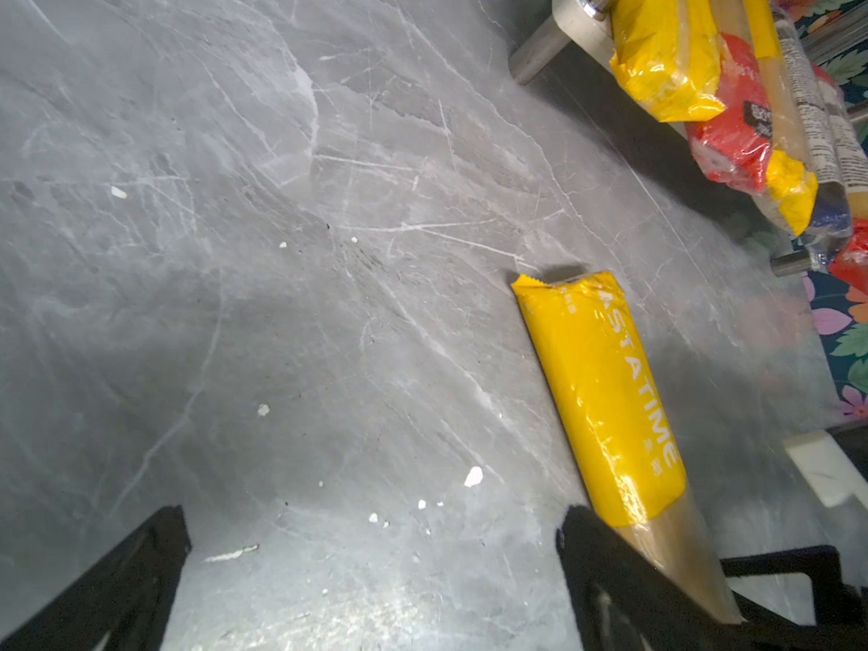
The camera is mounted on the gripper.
Q1. To center the gripper's aim on the yellow spaghetti bag at pixel [666, 64], which vertical direction in the camera picture?
A1. up

Q2. Forward distance along the tool axis, fingertips to the yellow spaghetti bag at pixel [666, 64]?
A2. about 20.9 cm

Q3. Which way is the yellow spaghetti bag at pixel [666, 64] from the gripper, left or right?
A3. right

